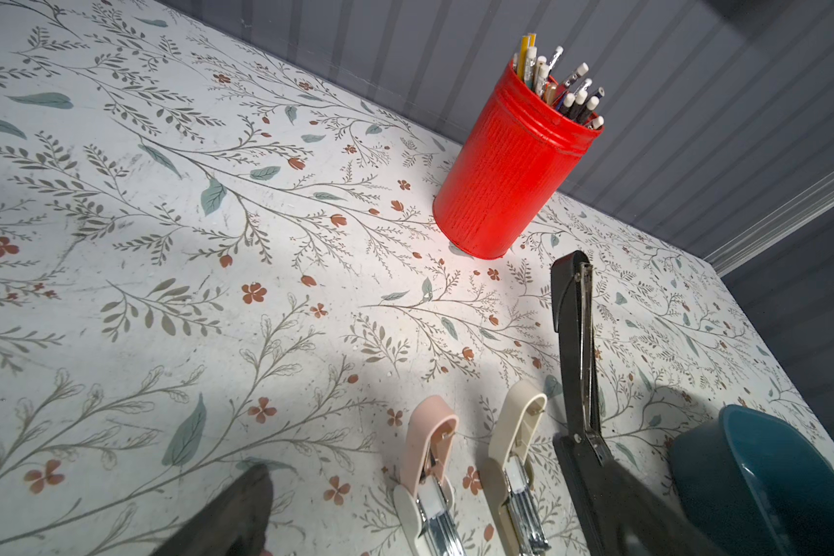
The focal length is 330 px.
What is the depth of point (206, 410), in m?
0.185
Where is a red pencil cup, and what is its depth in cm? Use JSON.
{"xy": [526, 147], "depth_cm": 28.0}
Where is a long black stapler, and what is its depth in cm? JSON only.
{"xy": [646, 545], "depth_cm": 7.4}
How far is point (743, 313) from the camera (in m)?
0.645
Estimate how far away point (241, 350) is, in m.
0.210
